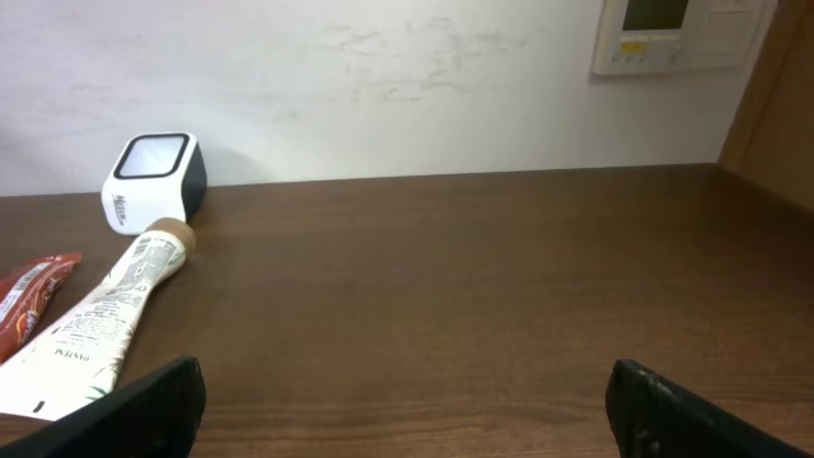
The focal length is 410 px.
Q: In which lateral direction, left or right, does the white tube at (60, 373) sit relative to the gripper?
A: Left, that's it.
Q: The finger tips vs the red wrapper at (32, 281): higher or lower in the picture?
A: The finger tips are lower in the picture.
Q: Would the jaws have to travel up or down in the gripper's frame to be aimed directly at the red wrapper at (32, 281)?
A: The gripper should go down.
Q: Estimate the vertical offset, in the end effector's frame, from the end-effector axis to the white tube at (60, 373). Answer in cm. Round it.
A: Shift 14 centimeters down.
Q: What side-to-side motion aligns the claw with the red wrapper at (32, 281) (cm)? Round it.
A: I'd say 34 centimeters to the left.
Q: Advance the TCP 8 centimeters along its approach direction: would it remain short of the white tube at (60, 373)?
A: Yep
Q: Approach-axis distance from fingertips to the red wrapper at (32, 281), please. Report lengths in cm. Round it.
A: Around 24 centimeters forward.
